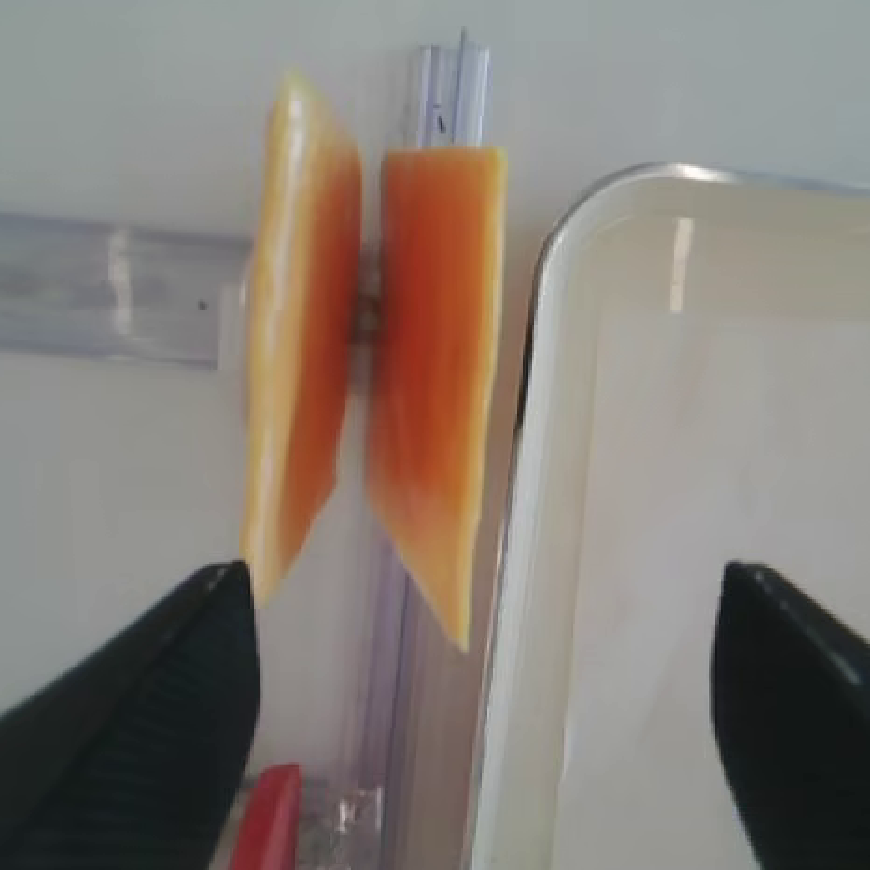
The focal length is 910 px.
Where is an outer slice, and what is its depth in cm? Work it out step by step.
Pixel: (443, 195)
Edges: (421, 590), (446, 148)
Size in the image = √((446 − 421)² + (590 − 148)²) = 443 px
Physical size ≈ 8.7 cm
Depth = focal length × physical size ÷ size in the image = 910 × 8.7 ÷ 443 = 17.9 cm
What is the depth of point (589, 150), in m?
0.236
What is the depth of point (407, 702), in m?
0.259
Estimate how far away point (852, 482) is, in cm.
25.4
